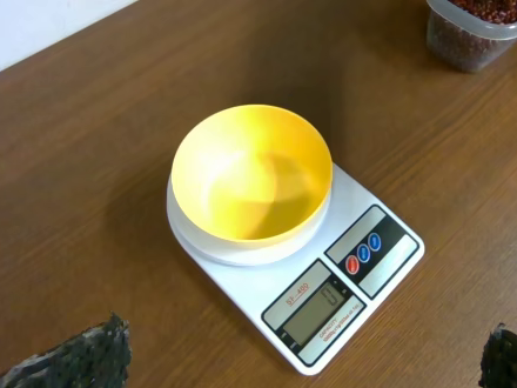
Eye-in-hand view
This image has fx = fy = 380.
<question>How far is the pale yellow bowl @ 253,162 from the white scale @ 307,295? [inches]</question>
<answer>4.8 inches.</answer>
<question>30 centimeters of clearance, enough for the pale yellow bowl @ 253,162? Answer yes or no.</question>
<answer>Yes.</answer>
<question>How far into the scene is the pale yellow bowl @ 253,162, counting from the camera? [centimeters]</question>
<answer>33.5 centimeters.</answer>
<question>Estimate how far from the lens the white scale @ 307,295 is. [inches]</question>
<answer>12.1 inches.</answer>
